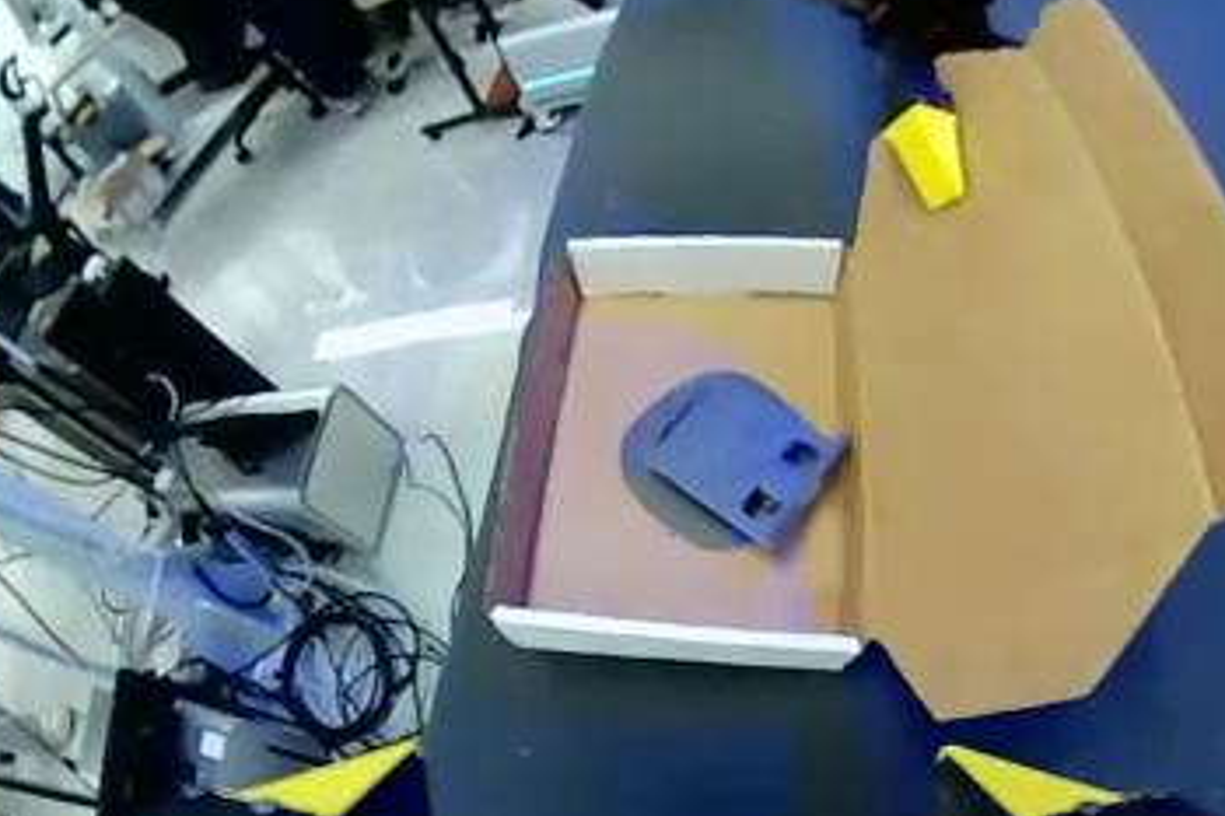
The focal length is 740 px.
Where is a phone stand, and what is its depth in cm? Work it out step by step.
Pixel: (736, 450)
Endpoints: (676, 533), (774, 392)
Span in the image = sqrt((774 - 676)^2 + (533 - 392)^2) = 172 px
True span: about 8.0 cm
Distance = focal length * true span / span in the image = 740 * 8.0 / 172 = 34.4 cm
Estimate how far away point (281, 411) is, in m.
1.00
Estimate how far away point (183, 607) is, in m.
0.96
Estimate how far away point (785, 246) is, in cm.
34.8
